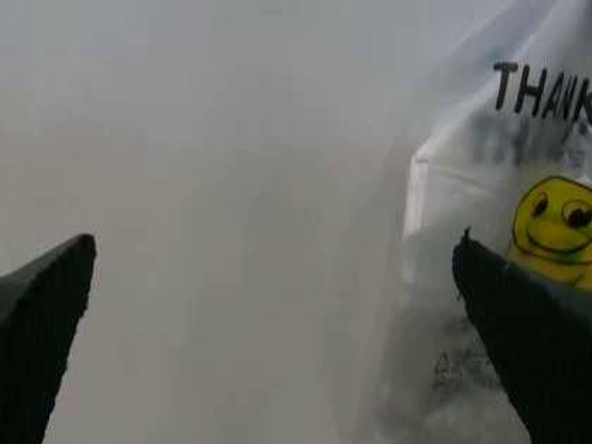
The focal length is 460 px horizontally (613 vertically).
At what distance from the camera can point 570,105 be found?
1.419 ft

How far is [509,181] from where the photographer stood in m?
0.431

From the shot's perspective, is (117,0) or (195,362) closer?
(117,0)

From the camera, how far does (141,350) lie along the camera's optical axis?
491 mm

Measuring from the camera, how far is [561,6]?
16.42 inches

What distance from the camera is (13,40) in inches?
16.06

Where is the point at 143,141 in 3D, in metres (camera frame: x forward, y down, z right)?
(0.438, -0.059, -0.150)

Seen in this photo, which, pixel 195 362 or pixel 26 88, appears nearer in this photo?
pixel 26 88

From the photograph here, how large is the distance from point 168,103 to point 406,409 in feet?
1.071

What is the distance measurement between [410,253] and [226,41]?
22.1 centimetres

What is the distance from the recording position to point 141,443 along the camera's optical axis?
0.520m

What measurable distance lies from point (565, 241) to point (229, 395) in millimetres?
355

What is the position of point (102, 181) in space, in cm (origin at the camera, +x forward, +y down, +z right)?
(44.5, -3.1, -19.6)

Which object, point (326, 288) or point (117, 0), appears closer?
point (117, 0)

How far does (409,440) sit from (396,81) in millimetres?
272

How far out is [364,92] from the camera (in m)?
0.440

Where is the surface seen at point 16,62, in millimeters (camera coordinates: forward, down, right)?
(413, -116, -268)

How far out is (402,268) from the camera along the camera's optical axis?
0.430 meters

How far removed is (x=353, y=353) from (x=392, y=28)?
9.75 inches

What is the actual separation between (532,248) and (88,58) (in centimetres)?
44.6

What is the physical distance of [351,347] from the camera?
0.502m
